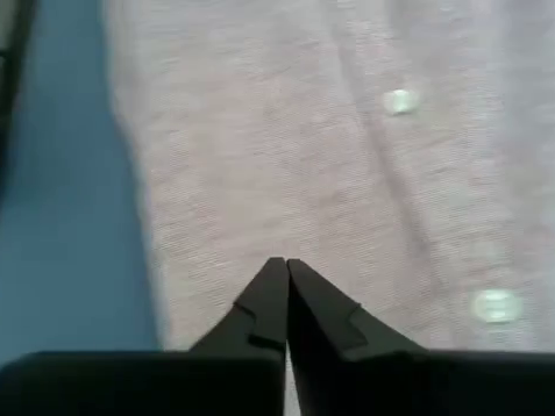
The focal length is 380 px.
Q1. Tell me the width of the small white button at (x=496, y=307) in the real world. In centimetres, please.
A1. 1.7

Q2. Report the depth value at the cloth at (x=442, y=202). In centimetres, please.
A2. 22.6

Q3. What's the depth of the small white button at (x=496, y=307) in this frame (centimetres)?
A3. 20.2

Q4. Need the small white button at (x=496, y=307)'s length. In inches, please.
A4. 1.0

